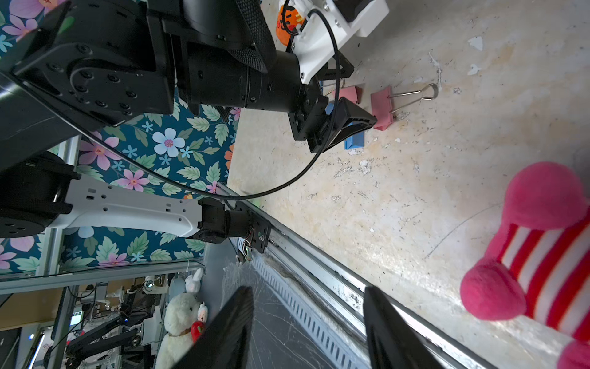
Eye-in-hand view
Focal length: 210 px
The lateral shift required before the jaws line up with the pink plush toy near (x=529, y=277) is 6.0 in right.
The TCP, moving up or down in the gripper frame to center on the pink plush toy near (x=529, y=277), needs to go 1.2 in down.
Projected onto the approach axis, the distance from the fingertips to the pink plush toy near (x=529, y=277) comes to 1.4 in.
